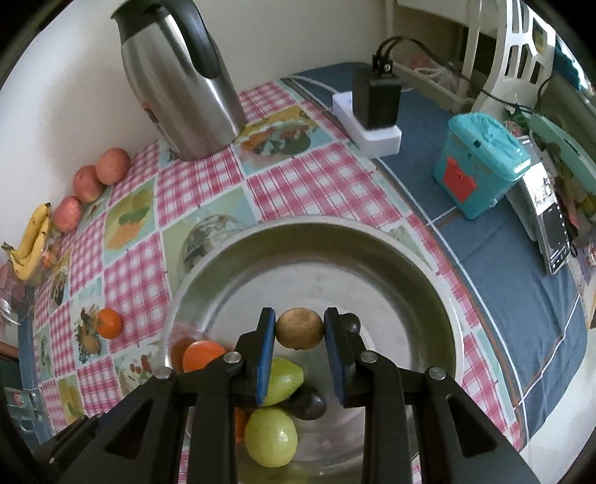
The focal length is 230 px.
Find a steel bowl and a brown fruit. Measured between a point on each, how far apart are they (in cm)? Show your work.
Steel bowl: at (313, 238), depth ≈ 18.3 cm
Brown fruit: at (300, 328), depth ≈ 11.2 cm
Gap in the image plane ≈ 5.2 cm
Depth gap = 18.3 - 11.2 = 7.1 cm
Total distance = √(gap in the image plane² + depth gap²) = √(5.2² + 7.1²) = 8.8 cm
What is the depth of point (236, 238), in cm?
18.2
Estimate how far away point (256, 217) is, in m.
0.23
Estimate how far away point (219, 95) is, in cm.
22.4
